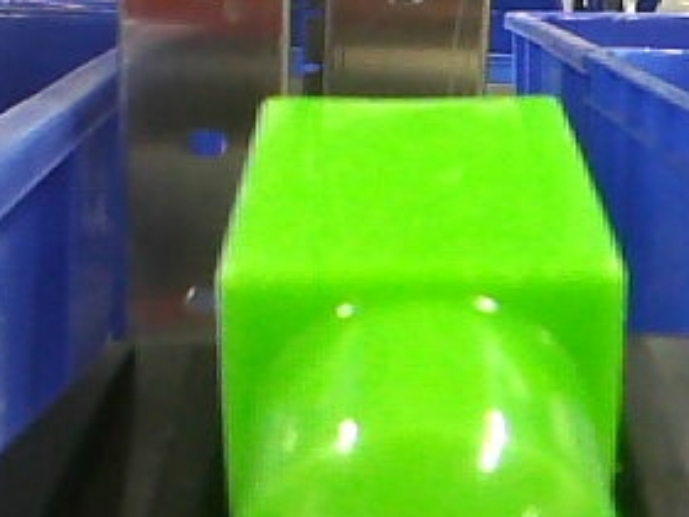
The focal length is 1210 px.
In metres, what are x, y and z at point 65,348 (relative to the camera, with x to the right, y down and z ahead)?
(-0.088, 0.027, 0.393)

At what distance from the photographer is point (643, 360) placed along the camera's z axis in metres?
0.107

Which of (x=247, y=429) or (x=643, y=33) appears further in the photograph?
(x=643, y=33)

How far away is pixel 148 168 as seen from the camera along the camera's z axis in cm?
34.0

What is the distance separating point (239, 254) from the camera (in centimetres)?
9.5

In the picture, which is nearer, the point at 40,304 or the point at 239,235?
the point at 239,235

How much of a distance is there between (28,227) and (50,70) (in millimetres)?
397

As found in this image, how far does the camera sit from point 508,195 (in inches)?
4.05

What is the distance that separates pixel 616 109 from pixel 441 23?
273mm

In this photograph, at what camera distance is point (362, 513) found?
85mm

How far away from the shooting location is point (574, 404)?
9.1 cm

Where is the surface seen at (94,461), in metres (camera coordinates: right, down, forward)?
(-0.020, 0.016, 0.100)

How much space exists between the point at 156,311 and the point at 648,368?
264 millimetres

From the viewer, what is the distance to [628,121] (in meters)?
0.561

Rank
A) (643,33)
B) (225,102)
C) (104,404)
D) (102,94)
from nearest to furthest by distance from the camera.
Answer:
1. (104,404)
2. (225,102)
3. (102,94)
4. (643,33)

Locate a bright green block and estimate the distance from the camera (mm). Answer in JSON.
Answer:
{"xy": [417, 279], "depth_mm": 93}

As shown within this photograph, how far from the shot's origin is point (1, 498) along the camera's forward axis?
0.092 meters
